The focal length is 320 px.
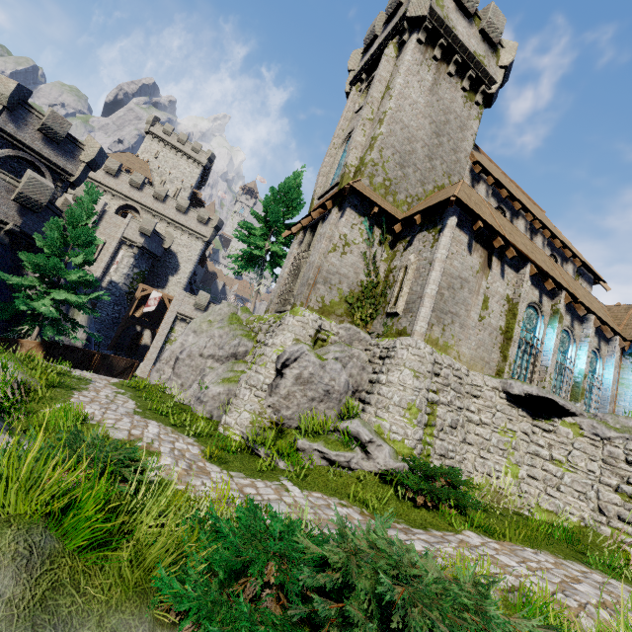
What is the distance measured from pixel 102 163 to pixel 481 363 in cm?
3095

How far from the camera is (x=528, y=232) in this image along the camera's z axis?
20.2 m

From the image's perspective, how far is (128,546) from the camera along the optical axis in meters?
3.33

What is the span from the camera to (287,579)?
3.22 metres

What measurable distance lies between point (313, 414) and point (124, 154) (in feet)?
195

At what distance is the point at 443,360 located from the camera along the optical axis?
11.4m

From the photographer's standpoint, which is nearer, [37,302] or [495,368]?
[495,368]

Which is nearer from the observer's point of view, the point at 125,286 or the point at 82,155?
the point at 82,155

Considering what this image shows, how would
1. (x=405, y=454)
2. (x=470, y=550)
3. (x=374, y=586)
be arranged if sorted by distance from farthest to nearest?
(x=405, y=454), (x=470, y=550), (x=374, y=586)

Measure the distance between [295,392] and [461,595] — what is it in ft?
24.5

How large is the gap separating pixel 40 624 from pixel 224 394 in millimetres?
9342

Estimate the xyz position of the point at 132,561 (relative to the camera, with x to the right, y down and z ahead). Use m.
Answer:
(-1.87, 2.51, 3.23)

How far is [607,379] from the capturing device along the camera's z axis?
57.0ft

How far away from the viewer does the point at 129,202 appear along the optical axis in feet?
136

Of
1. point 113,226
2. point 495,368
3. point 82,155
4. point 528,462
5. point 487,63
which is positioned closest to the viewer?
point 528,462

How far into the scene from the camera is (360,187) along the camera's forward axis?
14.0 metres

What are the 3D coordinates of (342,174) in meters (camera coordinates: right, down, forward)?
(1.29, -6.99, 15.59)

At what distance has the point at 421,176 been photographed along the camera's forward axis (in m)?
16.1

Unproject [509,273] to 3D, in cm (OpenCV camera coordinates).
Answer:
(863, -192, 1412)

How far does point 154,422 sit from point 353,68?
81.0 ft

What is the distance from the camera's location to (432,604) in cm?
267

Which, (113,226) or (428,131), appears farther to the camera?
(113,226)

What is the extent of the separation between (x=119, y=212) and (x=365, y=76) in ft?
117
